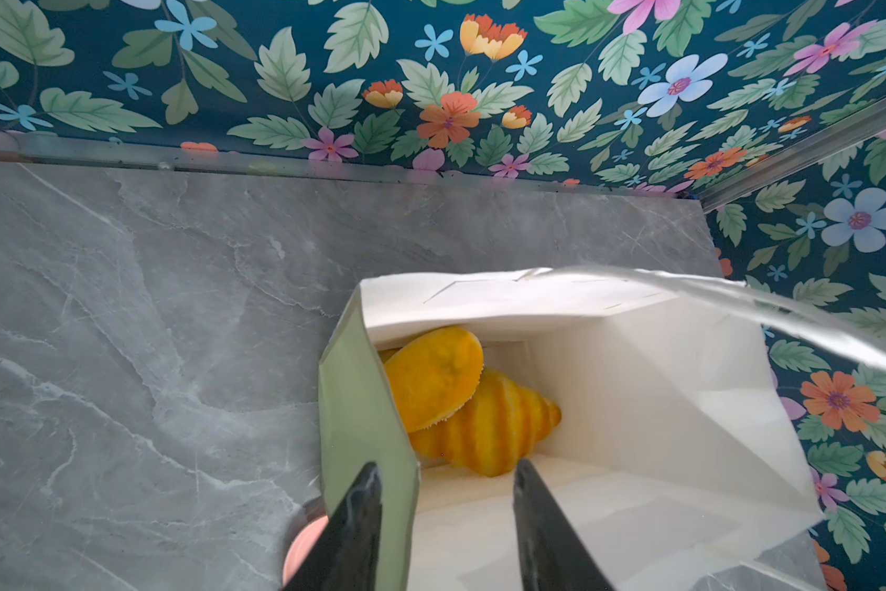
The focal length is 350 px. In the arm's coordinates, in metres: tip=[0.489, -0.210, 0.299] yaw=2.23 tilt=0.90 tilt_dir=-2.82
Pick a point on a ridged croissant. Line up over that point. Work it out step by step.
Ridged croissant: at (490, 424)
Going straight down, the gripper lands at: (333, 443)
Offset right in the picture ≈ 0.107 m
Offset up in the picture ≈ 0.013 m
Picture right, in the arm's axes = (cos(yaw), sin(yaw)) = (cos(2.23), sin(2.23)) = (-0.612, 0.790)
Picture up, in the arm's axes = (-sin(yaw), cos(yaw)) = (-0.790, -0.612)
Move = offset right × picture right + offset up × picture up = 0.107 × (-0.612, 0.790) + 0.013 × (-0.790, -0.612) = (-0.076, 0.077) m
New position = tip + move = (0.489, -0.210) + (-0.076, 0.077) = (0.413, -0.133) m
Length of the move = √((-0.076)² + 0.077²) = 0.108 m
Lined up before the move (within 0.02 m)? 0.108 ≥ 0.02, so no
